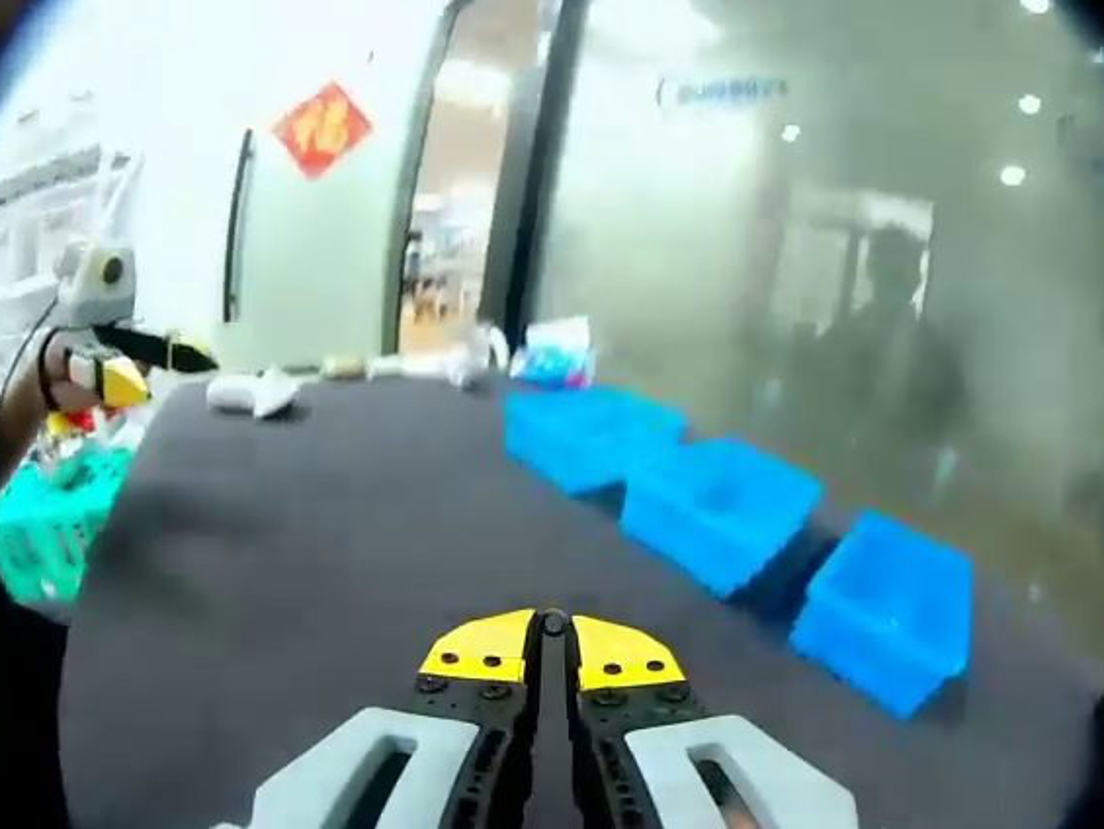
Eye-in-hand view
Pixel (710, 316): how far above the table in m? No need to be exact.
0.17 metres

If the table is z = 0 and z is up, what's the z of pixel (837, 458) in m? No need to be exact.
0.05 metres

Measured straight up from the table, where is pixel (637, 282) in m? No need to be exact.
0.20 metres

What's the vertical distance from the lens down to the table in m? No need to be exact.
0.18 metres

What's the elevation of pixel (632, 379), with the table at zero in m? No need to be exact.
0.03 metres

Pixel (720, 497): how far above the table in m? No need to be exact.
0.00 metres

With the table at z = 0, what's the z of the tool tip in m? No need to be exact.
0.09 metres

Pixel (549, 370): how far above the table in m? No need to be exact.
0.03 metres

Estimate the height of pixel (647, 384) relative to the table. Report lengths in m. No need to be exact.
0.04 metres

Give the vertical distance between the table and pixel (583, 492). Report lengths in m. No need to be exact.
0.00 metres

